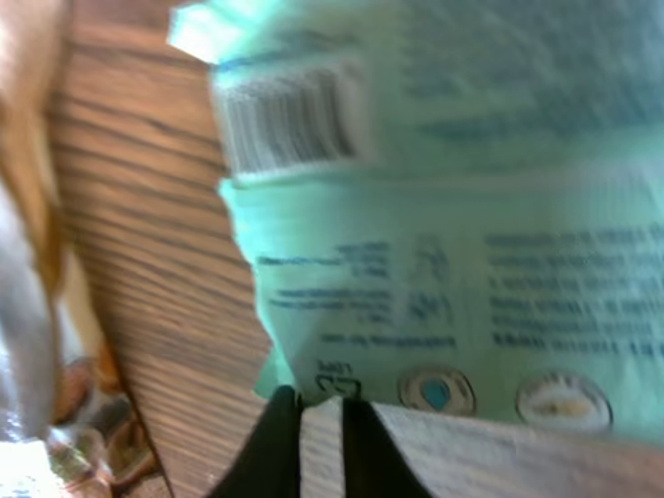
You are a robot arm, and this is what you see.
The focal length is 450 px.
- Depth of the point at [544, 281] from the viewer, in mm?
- approximately 80mm
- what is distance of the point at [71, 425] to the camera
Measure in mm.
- approximately 109mm
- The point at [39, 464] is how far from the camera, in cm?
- approximately 10.7cm
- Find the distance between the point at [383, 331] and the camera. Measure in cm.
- approximately 9.0cm
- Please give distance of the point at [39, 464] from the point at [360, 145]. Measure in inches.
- approximately 4.2in
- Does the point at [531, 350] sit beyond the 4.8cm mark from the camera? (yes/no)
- yes
